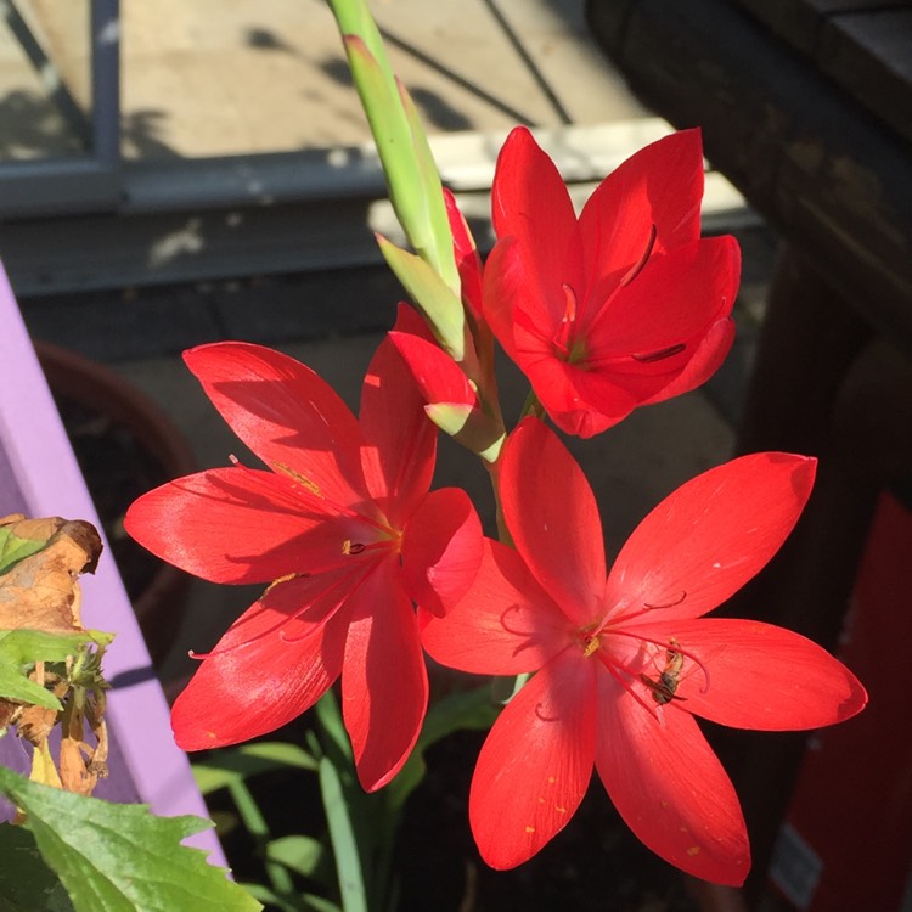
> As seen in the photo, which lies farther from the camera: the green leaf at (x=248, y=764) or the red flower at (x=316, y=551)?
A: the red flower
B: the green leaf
B
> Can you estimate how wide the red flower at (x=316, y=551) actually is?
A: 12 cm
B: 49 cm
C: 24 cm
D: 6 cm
D
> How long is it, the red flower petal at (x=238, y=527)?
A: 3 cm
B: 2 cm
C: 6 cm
A
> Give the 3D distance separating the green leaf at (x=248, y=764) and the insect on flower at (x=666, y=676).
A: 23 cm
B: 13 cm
B
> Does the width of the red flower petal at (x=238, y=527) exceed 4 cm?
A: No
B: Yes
A
